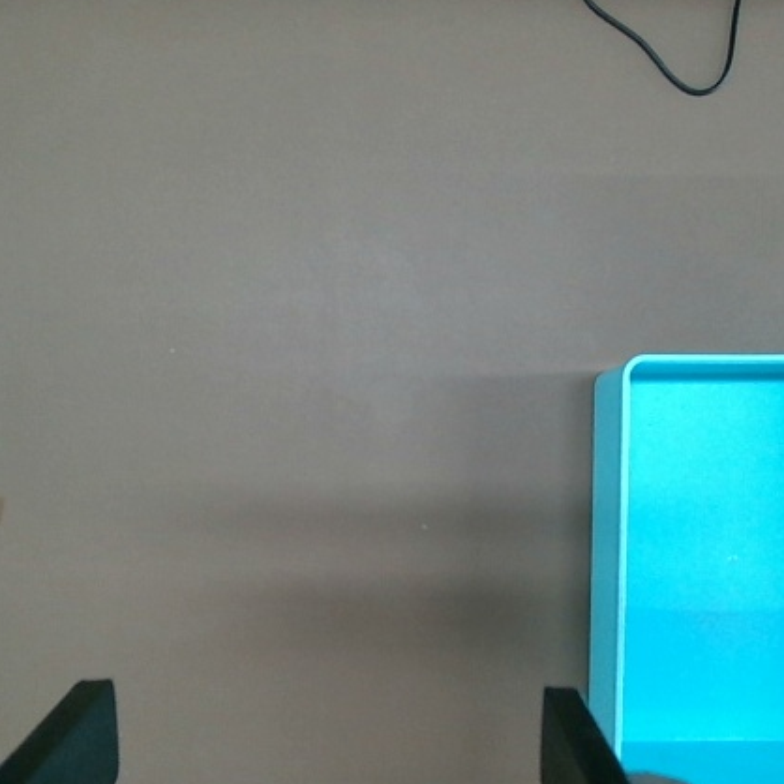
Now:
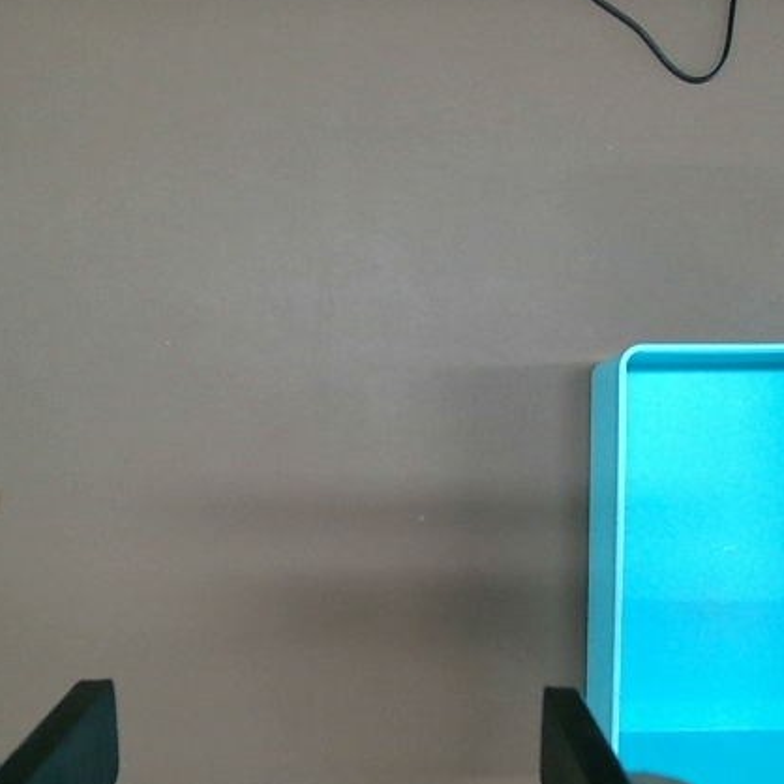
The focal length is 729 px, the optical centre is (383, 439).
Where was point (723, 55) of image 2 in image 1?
[725, 68]
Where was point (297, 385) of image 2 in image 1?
[301, 393]
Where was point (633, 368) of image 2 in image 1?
[636, 378]
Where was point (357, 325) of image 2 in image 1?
[361, 334]
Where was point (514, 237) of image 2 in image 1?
[518, 247]
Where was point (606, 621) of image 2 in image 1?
[609, 630]
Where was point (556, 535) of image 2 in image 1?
[559, 544]
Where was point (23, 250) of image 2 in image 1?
[29, 258]
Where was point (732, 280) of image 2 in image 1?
[734, 290]
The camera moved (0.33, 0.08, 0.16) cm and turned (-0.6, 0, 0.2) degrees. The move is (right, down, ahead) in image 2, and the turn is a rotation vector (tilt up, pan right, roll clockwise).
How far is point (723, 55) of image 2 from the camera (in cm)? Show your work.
In image 1: (725, 68)
Lens distortion: small
With the camera's turn undone = (725, 68) rotated by (0.6, 0, -0.2) degrees = (726, 57)
Disparity in x = 726 - 723 = 3 px, too small to triangulate
Depth ≈ 54.5 cm
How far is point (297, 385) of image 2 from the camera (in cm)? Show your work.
In image 1: (301, 393)
Lens distortion: small
With the camera's turn undone = (301, 393) rotated by (0.6, 0, -0.2) degrees = (301, 386)
Disparity in x = 301 - 297 = 4 px, too small to triangulate
Depth ≈ 56.9 cm
